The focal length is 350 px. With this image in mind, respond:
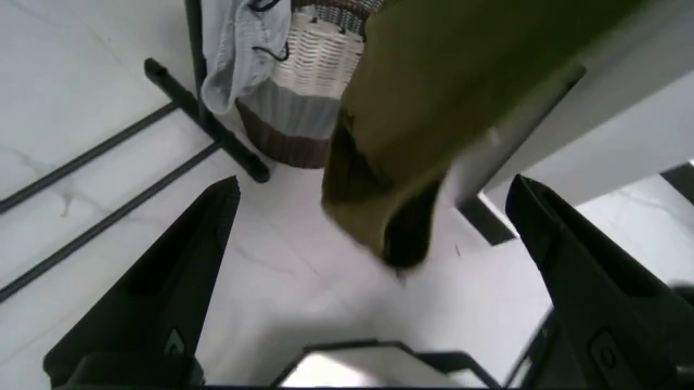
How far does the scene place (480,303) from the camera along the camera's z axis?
34.76 inches

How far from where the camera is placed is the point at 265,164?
2.804 ft

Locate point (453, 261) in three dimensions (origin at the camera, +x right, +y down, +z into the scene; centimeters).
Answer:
(27.9, 16.7, 90.7)

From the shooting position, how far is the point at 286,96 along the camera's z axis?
1.957 ft

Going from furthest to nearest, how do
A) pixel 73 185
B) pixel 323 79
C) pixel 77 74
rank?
pixel 77 74, pixel 73 185, pixel 323 79

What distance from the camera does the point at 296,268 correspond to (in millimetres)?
786

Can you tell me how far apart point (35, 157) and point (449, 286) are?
96.4 cm

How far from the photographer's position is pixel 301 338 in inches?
28.91

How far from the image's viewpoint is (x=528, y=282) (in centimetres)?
94.8

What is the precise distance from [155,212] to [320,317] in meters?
0.419

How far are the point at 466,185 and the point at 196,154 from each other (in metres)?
0.725

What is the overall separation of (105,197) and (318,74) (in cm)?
53.1

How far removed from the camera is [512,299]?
2.994 feet

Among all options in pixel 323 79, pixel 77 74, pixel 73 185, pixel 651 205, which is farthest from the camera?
pixel 651 205

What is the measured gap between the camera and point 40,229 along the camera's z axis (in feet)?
2.203

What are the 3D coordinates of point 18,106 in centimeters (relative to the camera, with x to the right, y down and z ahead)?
(-70.1, -19.5, 74.4)

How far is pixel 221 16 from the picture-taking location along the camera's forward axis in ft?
1.447

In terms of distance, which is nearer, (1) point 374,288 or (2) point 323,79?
(2) point 323,79

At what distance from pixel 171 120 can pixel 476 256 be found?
838mm

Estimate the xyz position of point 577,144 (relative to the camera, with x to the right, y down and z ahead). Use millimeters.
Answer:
(415, -95, 626)

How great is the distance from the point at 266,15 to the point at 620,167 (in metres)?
0.623

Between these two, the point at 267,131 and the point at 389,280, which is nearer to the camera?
the point at 267,131
